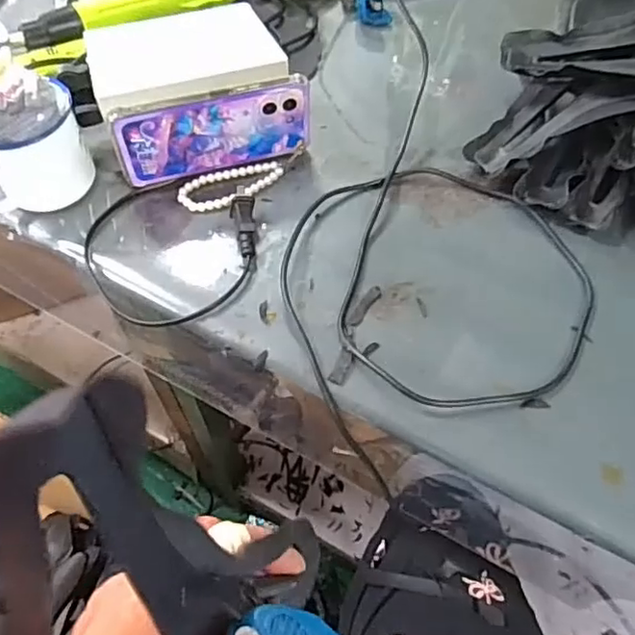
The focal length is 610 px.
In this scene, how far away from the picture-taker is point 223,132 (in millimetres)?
529

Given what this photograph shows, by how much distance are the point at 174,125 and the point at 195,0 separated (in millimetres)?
229

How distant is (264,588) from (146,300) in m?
0.30

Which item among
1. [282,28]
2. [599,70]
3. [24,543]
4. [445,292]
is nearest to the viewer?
[24,543]

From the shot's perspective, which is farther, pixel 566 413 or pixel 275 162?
pixel 275 162

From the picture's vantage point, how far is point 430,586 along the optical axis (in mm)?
484

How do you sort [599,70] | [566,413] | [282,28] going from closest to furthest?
[566,413]
[599,70]
[282,28]

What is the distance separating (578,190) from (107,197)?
43.1 cm

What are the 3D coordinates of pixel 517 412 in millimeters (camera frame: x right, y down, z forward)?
(142, 67, 436)

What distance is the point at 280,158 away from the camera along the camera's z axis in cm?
56.5

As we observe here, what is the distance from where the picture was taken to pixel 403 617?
1.577 feet

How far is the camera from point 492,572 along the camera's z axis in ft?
1.66

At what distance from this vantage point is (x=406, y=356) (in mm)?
459

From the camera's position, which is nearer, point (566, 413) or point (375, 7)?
point (566, 413)

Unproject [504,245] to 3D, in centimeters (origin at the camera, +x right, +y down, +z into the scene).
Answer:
(15.8, -6.0, 51.7)

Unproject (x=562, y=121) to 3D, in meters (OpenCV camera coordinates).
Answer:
(0.216, -0.172, 0.540)

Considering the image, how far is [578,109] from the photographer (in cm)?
53.3

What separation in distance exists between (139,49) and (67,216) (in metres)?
0.16

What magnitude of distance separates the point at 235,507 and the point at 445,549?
73.0 cm

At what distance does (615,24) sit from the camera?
53.2 cm

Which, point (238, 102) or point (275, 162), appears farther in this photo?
point (275, 162)

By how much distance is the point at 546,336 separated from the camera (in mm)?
465

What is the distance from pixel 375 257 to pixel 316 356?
0.346 ft
